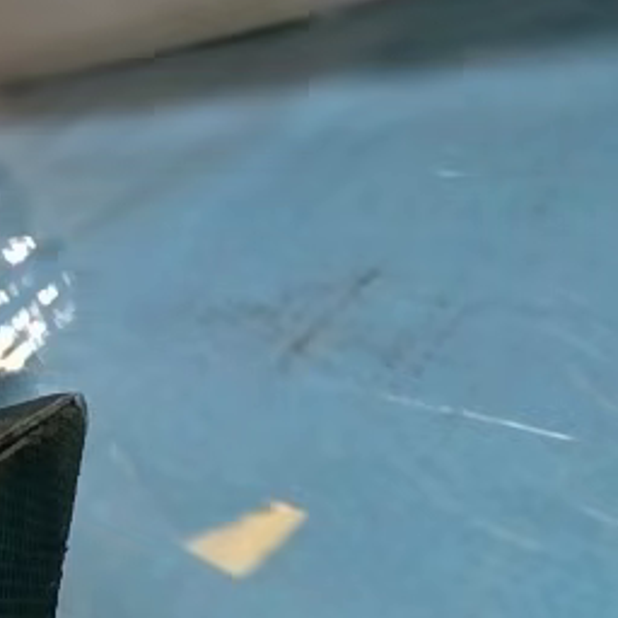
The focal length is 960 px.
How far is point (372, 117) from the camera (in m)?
0.50
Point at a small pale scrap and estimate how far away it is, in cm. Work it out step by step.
Position in the image: (237, 546)
Opposite edges: (209, 562), (305, 517)
Span in the image = √((305 - 209)² + (562 - 517)²) = 106 px
Physical span ≈ 3.1 cm
Depth = focal length · physical span / span in the image = 960 · 3.1 / 106 = 28.1 cm
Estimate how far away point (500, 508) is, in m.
0.24
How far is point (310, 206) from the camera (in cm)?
44.7
